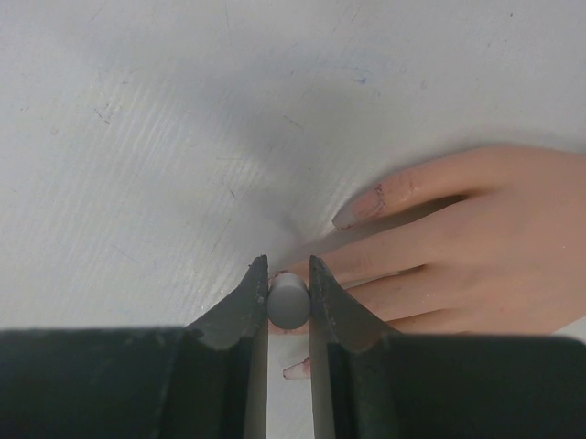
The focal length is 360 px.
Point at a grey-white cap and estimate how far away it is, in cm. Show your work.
Pixel: (287, 304)
Edges: (288, 273), (288, 328)
Apparent size = 328 − 273 = 55 px
Physical size ≈ 1.9 cm
Distance from the camera = focal length × physical size ÷ apparent size = 360 × 1.9 ÷ 55 = 12.4 cm
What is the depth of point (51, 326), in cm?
17.6
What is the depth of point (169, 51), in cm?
15.7
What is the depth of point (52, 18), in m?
0.154
